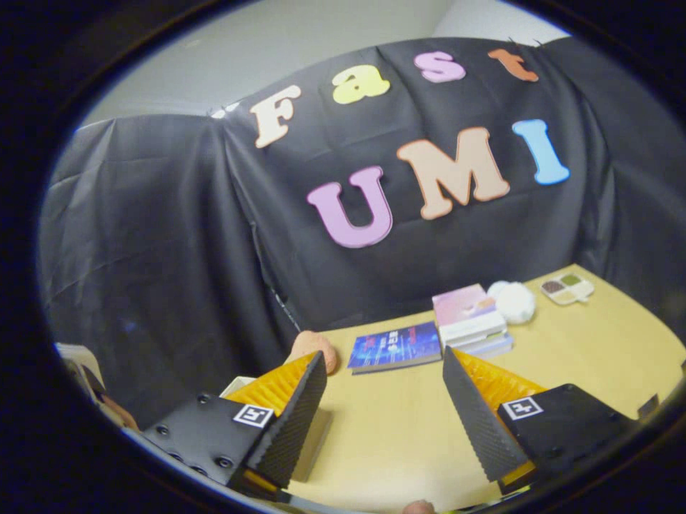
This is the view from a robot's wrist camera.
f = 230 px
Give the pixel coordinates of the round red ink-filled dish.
No round red ink-filled dish in view, so I can't say.
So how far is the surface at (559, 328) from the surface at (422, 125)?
About 91.0 cm.
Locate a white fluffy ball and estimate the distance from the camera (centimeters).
(516, 302), 47.0 cm
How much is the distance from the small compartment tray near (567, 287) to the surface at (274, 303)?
It comes to 120.5 cm.
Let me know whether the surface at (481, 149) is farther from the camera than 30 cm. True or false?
true
